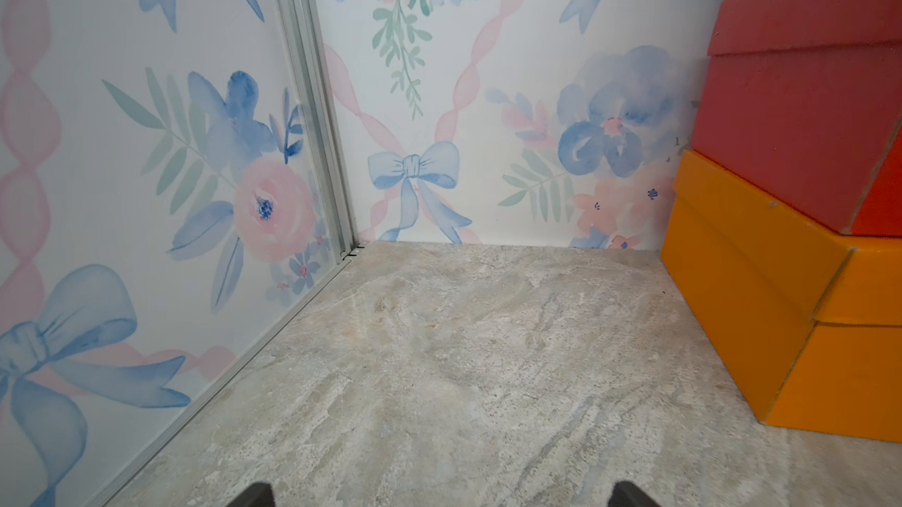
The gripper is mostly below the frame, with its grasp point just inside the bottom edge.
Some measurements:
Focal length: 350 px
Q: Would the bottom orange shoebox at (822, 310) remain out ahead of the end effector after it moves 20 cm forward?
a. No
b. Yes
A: a
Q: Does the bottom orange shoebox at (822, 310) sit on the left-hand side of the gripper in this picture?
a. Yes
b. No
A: b
